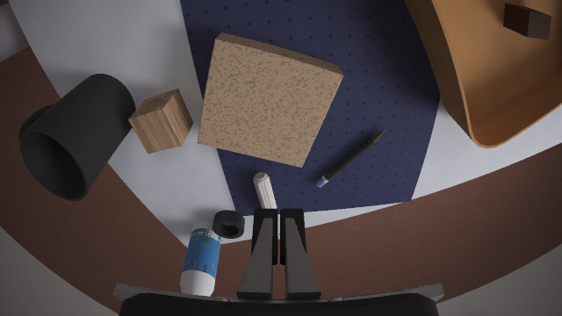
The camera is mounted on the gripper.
The forward offset of the bottle from the gripper's fingertips along the approach axis is 95 millimetres.
Comparing distances from the fingertips to the mug and to the box at (x=265, y=99), the shorter one belongs to the box.
The gap from the gripper tips to the point at (x=297, y=51) is around 173 millimetres.
The axial distance from the jaws to the screwdriver is 149 millimetres.
